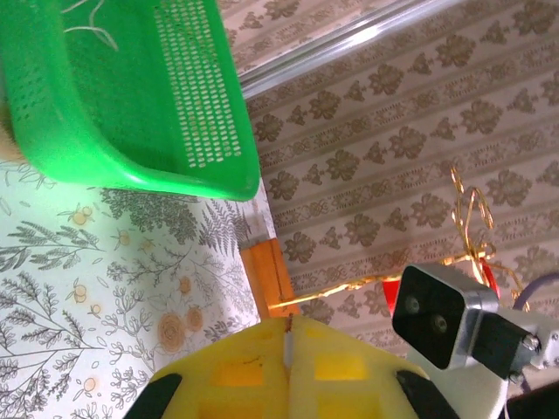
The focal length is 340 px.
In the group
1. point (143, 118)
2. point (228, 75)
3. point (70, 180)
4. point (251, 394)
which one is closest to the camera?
point (251, 394)

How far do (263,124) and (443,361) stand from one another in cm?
69.6

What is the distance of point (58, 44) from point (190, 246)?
0.262m

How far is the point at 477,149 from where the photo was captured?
2.052ft

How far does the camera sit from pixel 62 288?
25.2 centimetres

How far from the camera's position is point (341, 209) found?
2.318ft

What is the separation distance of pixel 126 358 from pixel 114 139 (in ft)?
0.684

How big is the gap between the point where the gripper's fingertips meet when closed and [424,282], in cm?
10.1

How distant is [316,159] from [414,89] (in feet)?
0.781

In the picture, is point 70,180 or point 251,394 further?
point 70,180

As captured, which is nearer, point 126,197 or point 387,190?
point 126,197

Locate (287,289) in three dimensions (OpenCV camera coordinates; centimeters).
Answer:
(0.9, 14.1, 60.5)

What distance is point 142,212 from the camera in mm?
354

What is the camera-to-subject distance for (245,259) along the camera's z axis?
0.519 m

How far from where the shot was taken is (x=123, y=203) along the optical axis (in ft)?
1.093

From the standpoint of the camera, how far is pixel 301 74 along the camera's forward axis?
76.2 centimetres

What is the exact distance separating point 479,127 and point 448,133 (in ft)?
0.177

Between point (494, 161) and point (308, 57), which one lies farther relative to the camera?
point (308, 57)

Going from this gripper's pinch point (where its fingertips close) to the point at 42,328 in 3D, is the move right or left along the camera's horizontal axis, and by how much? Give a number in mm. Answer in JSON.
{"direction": "left", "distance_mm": 166}

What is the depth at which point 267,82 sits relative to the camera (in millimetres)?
777

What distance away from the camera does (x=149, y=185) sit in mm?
233

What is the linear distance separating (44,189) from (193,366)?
0.261 m

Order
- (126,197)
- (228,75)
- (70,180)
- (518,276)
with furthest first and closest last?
(518,276), (228,75), (126,197), (70,180)

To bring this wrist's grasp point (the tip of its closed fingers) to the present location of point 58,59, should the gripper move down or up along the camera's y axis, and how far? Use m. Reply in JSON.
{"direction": "up", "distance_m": 0.119}

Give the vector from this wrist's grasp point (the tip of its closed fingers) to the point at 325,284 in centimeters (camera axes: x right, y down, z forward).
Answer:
(8.7, 11.9, 61.2)

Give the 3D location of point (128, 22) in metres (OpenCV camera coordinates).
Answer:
(-0.191, -0.234, 0.419)

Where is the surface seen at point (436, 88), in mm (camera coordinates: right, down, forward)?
(300, -237, 658)
